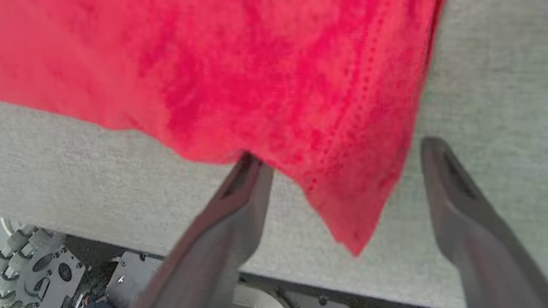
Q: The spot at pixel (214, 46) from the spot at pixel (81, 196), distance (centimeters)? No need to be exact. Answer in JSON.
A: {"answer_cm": 12}
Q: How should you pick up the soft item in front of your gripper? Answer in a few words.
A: Pinch its pointed corner gently.
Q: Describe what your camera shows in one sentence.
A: A piece of red fabric with a stitched edge lies on a light grey surface, its pointed corner between two dark gripper fingers, with some metal machinery at the lower left.
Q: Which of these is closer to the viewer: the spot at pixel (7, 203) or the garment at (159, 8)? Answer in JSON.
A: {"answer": "garment at (159, 8)"}
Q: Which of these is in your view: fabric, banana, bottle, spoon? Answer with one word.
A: Fabric
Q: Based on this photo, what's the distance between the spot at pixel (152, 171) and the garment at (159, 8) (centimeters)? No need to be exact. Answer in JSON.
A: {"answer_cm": 7}
